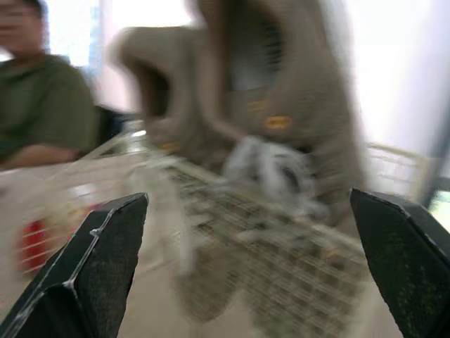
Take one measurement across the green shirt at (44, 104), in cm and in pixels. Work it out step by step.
Physical size ≈ 26.8 cm
Edge pixels: (39, 62), (49, 144)
Size in pixels = √((49 - 39)² + (144 - 62)²) = 83 px
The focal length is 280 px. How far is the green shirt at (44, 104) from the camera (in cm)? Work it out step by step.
Depth = focal length × physical size / size in pixels = 280 × 26.8 / 83 = 90.4 cm
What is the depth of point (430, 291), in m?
0.06
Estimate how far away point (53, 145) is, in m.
0.87
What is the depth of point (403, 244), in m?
0.07
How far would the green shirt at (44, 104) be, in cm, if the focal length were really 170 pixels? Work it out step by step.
Depth = focal length × physical size / size in pixels = 170 × 26.8 / 83 = 54.9 cm
